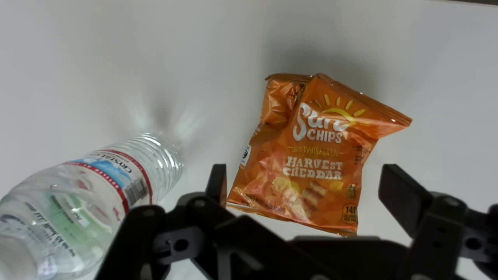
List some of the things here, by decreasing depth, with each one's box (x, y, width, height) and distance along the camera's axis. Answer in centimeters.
orange chip bag: [227, 74, 185, 161], 26.4 cm
clear plastic water bottle: [0, 134, 183, 146], 13.9 cm

